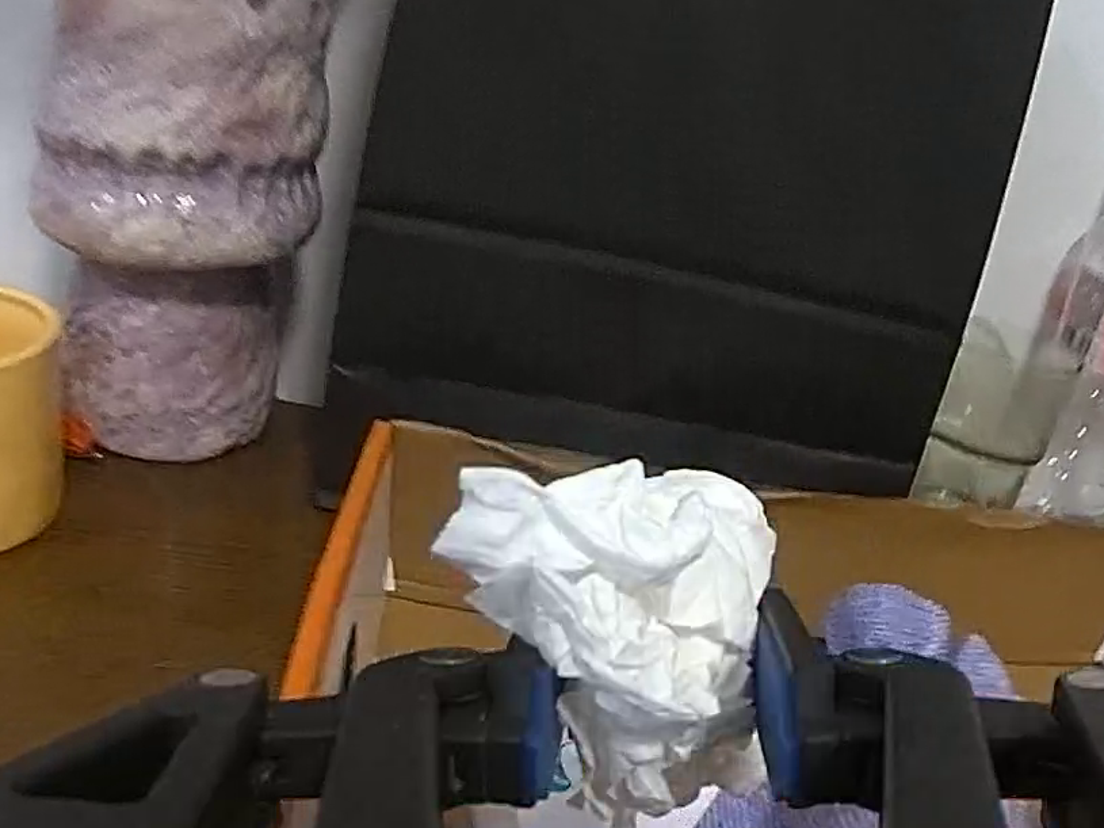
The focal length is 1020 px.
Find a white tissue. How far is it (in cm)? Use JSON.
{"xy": [635, 577], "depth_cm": 12.3}
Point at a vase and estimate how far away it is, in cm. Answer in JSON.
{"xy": [183, 113], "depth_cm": 34.4}
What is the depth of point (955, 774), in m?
0.077
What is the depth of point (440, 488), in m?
0.347
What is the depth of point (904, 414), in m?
0.425
